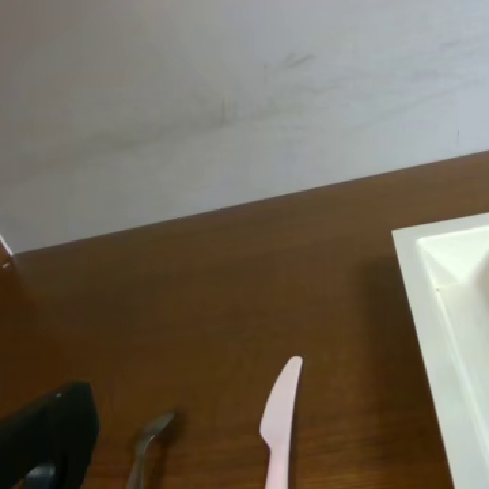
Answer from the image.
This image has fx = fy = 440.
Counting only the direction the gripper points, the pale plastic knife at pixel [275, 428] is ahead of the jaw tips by 13.7 cm.
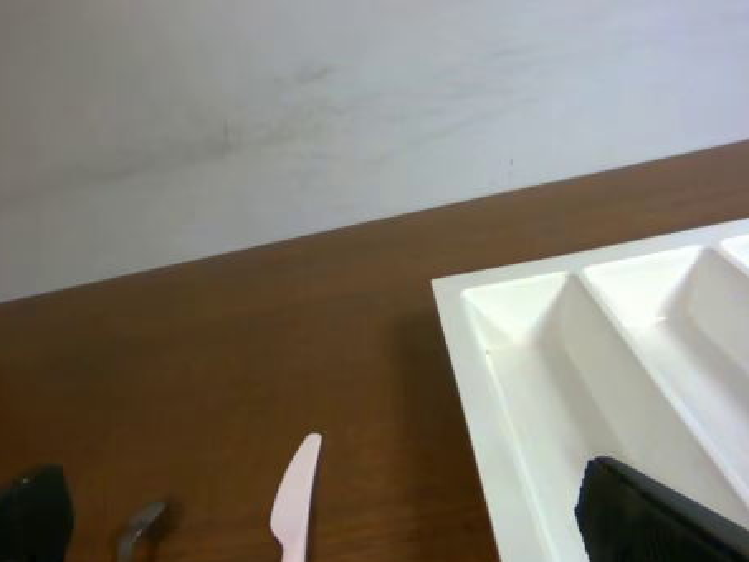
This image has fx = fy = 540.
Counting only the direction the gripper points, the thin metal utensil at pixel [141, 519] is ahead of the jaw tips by 15.0 cm.
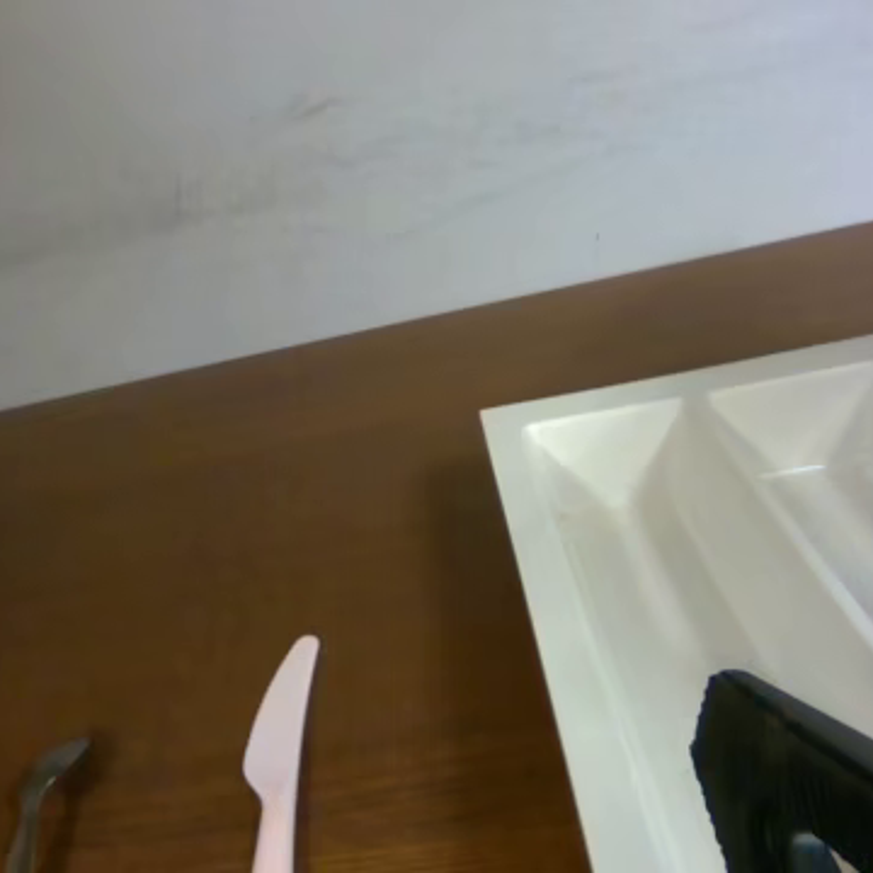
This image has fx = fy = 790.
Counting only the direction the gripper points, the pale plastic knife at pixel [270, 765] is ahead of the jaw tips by 13.7 cm.
